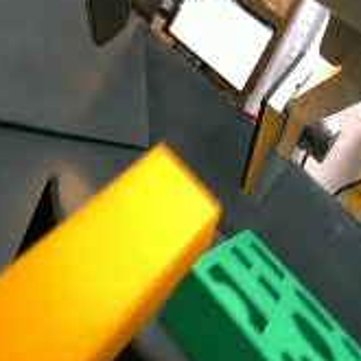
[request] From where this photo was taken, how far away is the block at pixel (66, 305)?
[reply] 14.5 cm
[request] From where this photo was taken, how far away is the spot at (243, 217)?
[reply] 58.9 cm
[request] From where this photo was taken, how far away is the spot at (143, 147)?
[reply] 63.2 cm
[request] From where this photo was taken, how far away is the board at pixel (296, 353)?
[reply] 32.1 cm
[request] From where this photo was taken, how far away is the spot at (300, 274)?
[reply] 55.1 cm
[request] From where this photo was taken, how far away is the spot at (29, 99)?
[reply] 39.5 cm
